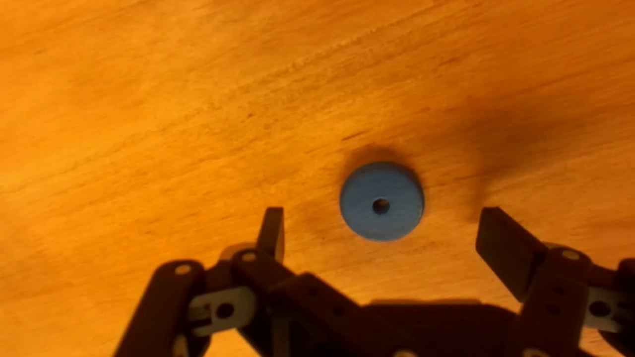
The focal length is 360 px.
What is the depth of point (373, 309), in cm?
9.1
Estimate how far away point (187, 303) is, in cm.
9.4
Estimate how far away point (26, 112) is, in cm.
18.6
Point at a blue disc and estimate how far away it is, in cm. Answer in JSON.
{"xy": [380, 226], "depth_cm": 16.7}
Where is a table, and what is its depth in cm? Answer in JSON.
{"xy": [148, 124], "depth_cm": 17.7}
